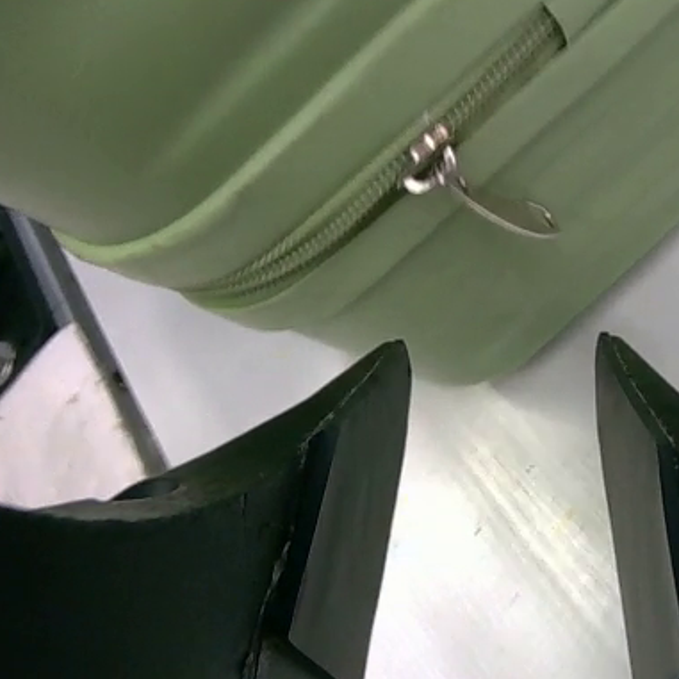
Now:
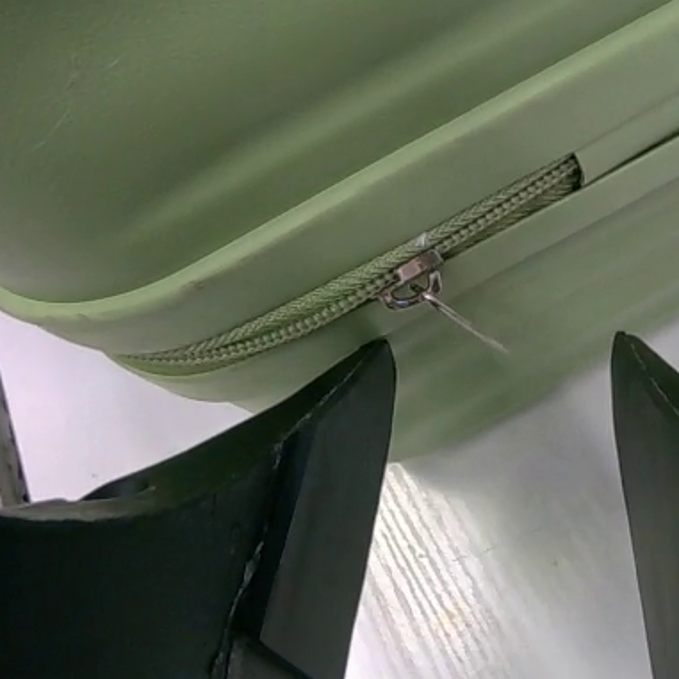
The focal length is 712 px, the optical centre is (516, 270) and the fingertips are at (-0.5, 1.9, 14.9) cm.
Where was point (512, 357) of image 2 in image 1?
[557, 254]
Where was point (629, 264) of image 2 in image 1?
[653, 135]
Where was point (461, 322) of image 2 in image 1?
[492, 217]
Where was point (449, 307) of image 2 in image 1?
[476, 201]
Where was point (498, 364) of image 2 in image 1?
[544, 267]
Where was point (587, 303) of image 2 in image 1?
[617, 182]
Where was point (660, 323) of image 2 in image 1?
out of view
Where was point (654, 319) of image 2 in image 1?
out of view
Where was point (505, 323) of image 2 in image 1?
[538, 214]
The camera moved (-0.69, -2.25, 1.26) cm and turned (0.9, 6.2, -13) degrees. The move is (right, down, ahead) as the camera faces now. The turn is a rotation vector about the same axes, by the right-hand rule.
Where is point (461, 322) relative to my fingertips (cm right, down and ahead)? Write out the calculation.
Match in image 1: (492, 217)
Lens distortion: small
Without the rotation = (492, 217) rotated by (-0.9, -6.2, 13) degrees = (426, 215)
Shift in y = 215 - 322 = -107 px
Pixels from centre = 215 - 270 = -55 px
Depth = (focal length * move down - pixels from centre * move ahead) / shift = (712 * (-2.25) - (-55) * 1.26) / (-107) = (-1602 - (-69.3)) / (-107) = -1532.7 / (-107) = 14.3 cm
Right of the camera = (x - centre x) * depth / focal length = (461 - 516) * 14.3 / 712 = -1.1 cm
Down from the camera = (y - centre y) * depth / focal length = (322 - 270) * 14.3 / 712 = 1.0 cm
From the fingertips = (right, down, depth) - fingertips = (-1.1, 1.0, 14.3) - (-0.5, 1.9, 14.9) = (-0.6, -0.9, -0.6) cm
If I closed now, would that point be between the fingertips? maybe
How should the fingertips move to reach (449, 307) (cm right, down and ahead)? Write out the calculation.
Match in image 1: (476, 201)
Lens distortion: small
Without the rotation = (476, 201) rotated by (-0.9, -6.2, 13) degrees = (414, 195)
Shift in y = 195 - 307 = -112 px
Pixels from centre = 195 - 270 = -75 px
Depth = (focal length * move down - pixels from centre * move ahead) / shift = (712 * (-2.25) - (-75) * 1.26) / (-112) = (-1602 - (-94.5)) / (-112) = -1507.5 / (-112) = 13.5 cm
Right of the camera = (x - centre x) * depth / focal length = (449 - 516) * 13.5 / 712 = -1.3 cm
Down from the camera = (y - centre y) * depth / focal length = (307 - 270) * 13.5 / 712 = 0.7 cm
From the fingertips = (right, down, depth) - fingertips = (-1.3, 0.7, 13.5) - (-0.5, 1.9, 14.9) = (-0.8, -1.2, -1.4) cm
If I closed now, would that point be between the fingertips? no
